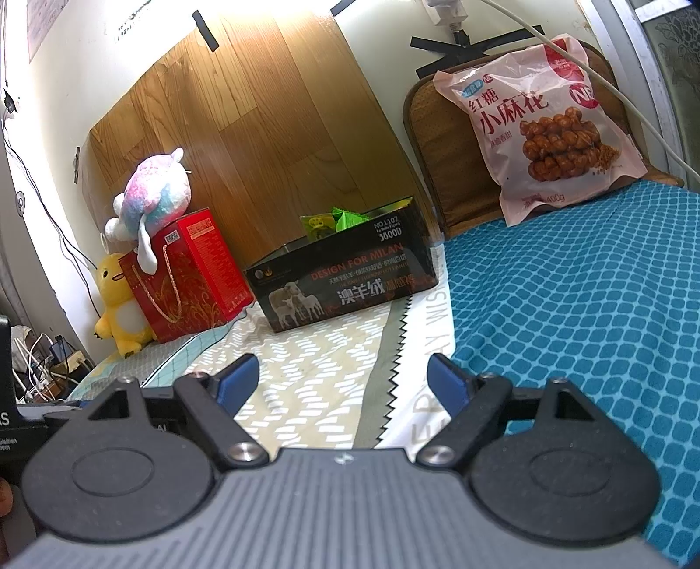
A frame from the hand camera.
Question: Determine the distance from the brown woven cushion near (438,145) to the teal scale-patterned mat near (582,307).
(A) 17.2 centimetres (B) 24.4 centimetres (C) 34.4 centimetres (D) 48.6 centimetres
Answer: C

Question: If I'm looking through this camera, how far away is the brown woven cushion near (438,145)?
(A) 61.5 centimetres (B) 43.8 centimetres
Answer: B

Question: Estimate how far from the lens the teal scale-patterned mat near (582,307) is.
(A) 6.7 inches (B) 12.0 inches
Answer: A

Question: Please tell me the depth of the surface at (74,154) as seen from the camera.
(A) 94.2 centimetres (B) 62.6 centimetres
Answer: B

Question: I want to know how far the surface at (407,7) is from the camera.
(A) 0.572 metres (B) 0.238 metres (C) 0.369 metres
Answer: C

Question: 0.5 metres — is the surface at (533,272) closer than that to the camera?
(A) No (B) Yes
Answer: B

